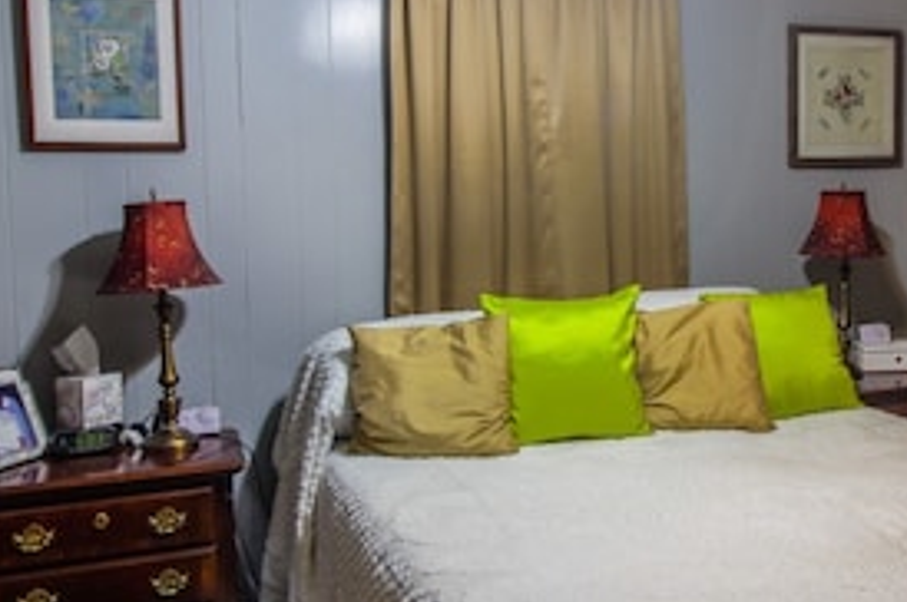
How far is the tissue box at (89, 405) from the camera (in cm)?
250.8
